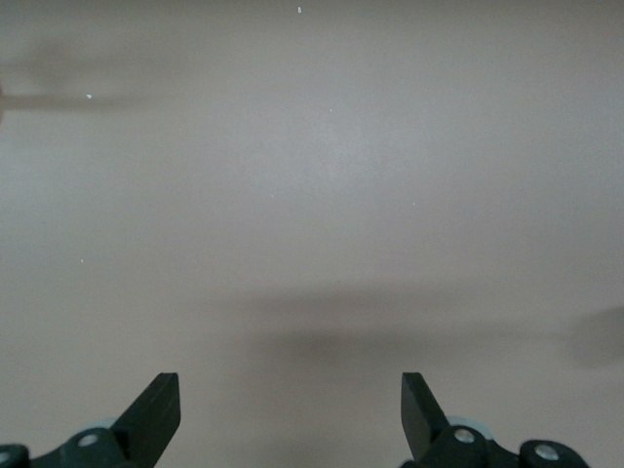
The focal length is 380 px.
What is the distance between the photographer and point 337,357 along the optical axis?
21.89 inches

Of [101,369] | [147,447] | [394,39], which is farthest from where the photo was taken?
[101,369]

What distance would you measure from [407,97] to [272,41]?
20.0 cm

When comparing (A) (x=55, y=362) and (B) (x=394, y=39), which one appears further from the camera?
(A) (x=55, y=362)

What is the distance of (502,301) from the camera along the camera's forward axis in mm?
533

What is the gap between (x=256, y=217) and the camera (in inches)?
21.40

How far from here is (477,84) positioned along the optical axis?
19.88 inches

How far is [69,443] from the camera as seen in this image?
10.4cm

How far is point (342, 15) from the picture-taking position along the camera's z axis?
0.51 m

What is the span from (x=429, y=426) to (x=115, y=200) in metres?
0.56

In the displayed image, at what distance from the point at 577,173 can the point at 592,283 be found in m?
0.15

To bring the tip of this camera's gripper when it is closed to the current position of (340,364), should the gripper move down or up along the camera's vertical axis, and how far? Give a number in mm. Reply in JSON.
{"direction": "down", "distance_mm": 124}

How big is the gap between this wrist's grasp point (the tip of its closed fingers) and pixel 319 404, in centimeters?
44.2

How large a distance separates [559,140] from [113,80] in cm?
62.6

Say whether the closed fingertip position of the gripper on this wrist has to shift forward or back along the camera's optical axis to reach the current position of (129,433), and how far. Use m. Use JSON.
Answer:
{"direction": "back", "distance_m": 0.050}

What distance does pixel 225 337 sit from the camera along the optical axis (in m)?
0.56

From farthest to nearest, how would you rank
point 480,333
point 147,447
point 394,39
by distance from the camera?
1. point 480,333
2. point 394,39
3. point 147,447

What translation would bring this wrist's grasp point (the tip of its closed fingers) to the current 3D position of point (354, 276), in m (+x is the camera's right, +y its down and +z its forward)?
(0.067, -0.007, 0.379)

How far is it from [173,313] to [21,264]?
0.25 meters

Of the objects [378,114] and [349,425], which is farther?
[349,425]

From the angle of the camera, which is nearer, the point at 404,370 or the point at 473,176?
the point at 473,176

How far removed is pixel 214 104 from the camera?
531mm

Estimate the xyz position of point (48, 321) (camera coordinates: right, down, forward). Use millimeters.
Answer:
(-414, 129, 581)

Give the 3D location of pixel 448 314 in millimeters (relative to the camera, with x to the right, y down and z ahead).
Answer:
(192, 109, 539)

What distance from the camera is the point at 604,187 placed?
19.99 inches

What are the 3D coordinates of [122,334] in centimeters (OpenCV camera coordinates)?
(-29.5, 14.8, 57.5)

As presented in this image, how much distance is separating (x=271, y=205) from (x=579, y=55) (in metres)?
0.46
